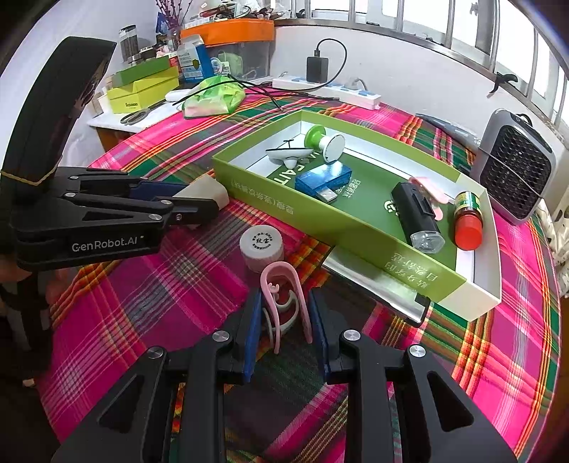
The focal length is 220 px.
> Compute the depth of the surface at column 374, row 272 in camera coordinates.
~12.9 centimetres.
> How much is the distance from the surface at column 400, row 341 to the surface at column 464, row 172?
~27.9 centimetres.
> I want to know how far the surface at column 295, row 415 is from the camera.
~8.6 centimetres.
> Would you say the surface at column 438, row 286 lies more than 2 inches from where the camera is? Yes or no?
Yes.
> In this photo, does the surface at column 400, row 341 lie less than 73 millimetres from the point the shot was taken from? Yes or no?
No.
